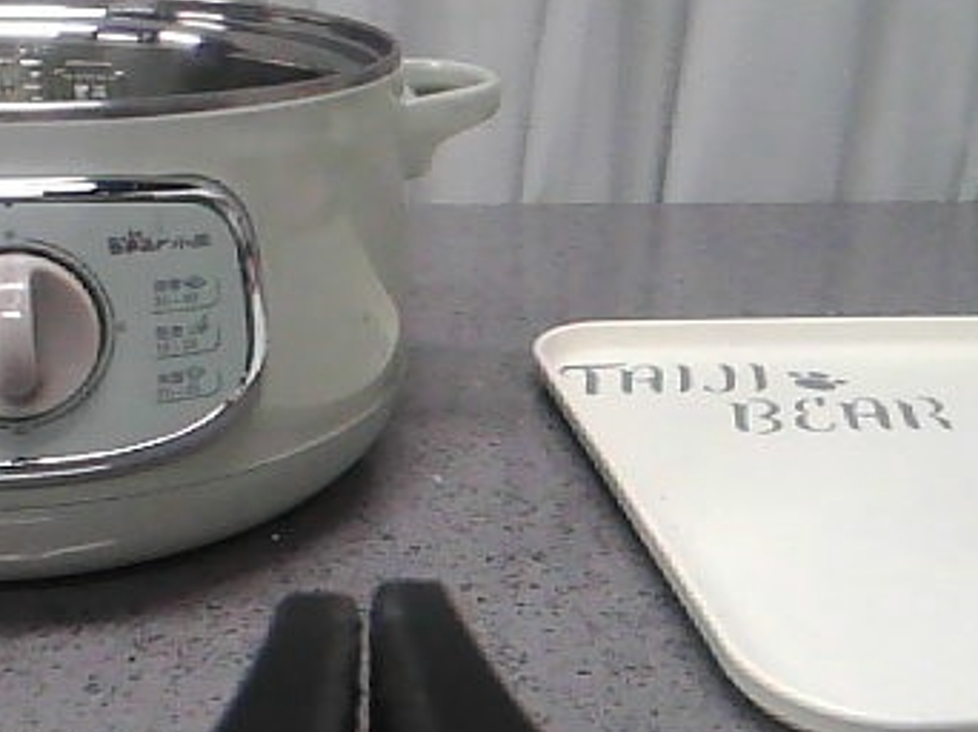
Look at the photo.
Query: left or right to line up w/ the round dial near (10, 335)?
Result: Left
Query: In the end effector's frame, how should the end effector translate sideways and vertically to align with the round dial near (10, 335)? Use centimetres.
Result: Left: 7.4 cm, down: 4.7 cm
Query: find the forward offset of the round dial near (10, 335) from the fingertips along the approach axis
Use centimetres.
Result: 19.5 cm
